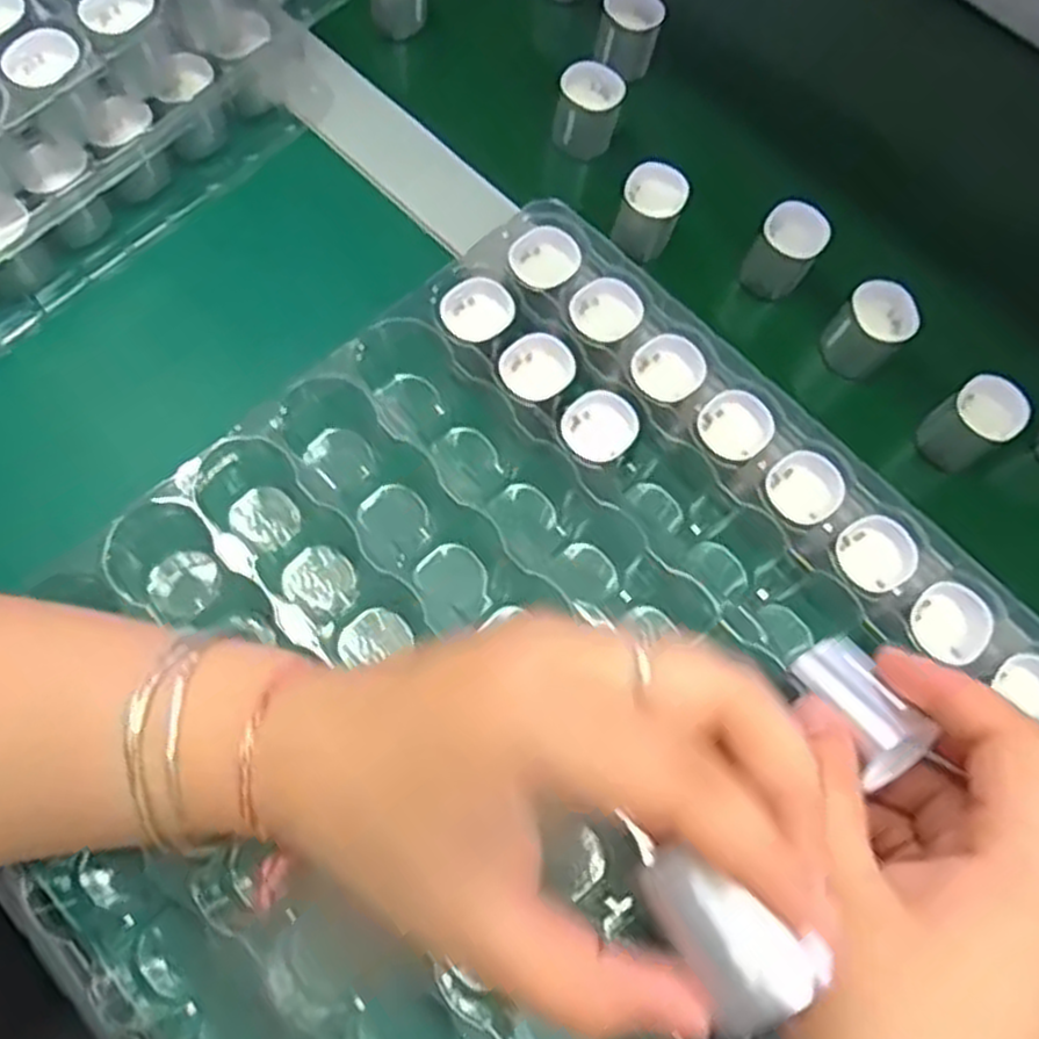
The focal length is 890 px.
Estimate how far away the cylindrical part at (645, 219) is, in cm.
42.4
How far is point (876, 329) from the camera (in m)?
0.394
